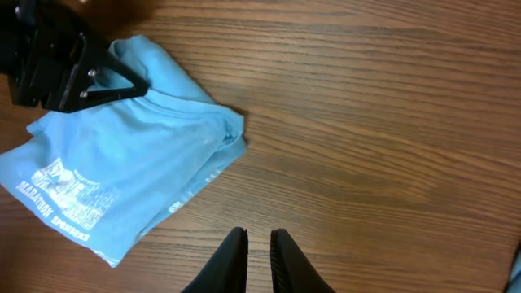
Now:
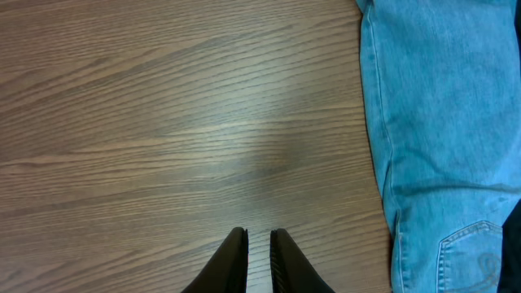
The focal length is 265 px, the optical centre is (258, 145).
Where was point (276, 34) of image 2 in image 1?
[496, 55]
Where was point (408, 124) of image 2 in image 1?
out of view
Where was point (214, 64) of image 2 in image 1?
[407, 61]
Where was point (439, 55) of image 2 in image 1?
out of view
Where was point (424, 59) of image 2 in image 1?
out of view
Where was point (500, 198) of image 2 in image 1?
out of view
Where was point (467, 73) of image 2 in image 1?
out of view
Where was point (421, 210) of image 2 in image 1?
out of view
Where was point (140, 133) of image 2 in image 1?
[284, 105]
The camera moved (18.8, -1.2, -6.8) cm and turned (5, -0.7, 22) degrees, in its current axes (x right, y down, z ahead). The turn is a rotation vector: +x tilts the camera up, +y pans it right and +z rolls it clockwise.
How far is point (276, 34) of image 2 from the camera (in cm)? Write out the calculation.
Match in image 1: (496, 55)
Lens distortion: small
Corrected for the turn = (496, 55) rotated by (-5, 0.7, -22) degrees = (447, -1)
Shift in x = 447 − 276 = 171 px
Pixels from centre = 447 − 258 = 189 px
Depth = (focal length × move right − pixels from centre × move ahead) ÷ shift = (265 × 18.8 − 189 × (-6.8)) ÷ 171 = (4982 − (-1285.2)) ÷ 171 = 6267.2 ÷ 171 = 36.7 cm
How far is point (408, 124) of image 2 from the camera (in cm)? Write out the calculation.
Match in image 1: out of view, so can't triangulate
Estimated depth ≈ 35.2 cm
